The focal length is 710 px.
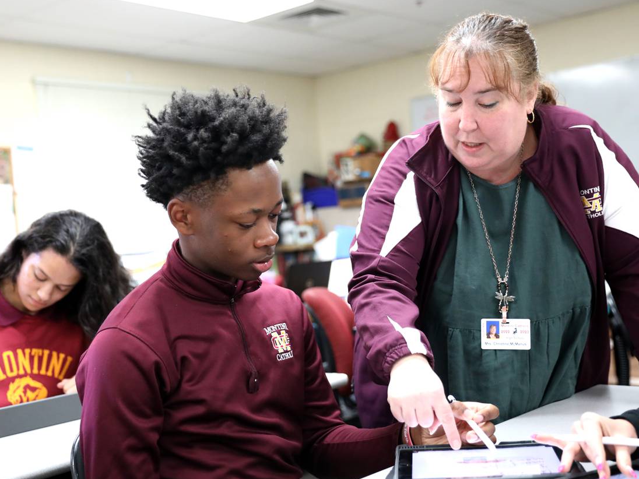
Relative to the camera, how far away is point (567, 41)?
5.38 meters

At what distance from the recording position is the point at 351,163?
656cm

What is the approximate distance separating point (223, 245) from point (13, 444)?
83 centimetres

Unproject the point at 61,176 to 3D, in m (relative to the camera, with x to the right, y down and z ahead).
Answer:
(-1.86, -0.46, 5.11)

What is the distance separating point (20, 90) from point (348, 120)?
3.04m

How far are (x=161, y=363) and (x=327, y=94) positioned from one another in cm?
609

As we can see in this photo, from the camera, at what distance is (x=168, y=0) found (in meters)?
4.28

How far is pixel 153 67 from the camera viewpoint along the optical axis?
572cm

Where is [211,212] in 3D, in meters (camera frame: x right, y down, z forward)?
(-0.18, -0.05, 1.22)

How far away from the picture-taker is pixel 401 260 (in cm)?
132

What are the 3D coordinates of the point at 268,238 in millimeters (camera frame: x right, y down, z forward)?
(-88, -2, 1229)

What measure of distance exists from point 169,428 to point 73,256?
106cm

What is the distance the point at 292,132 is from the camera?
6.79m

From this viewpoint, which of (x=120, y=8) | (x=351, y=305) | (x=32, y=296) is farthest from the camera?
(x=120, y=8)

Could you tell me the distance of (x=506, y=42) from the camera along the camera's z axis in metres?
1.29

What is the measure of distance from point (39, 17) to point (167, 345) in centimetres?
382

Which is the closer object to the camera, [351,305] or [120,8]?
[351,305]

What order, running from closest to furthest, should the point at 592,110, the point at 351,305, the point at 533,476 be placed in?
the point at 533,476 < the point at 351,305 < the point at 592,110

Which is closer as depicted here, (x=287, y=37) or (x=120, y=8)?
(x=120, y=8)

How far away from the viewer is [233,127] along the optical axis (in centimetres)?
123

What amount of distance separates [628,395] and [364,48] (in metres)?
4.85

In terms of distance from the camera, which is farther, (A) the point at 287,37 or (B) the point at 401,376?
(A) the point at 287,37

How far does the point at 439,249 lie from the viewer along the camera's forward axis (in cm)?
139
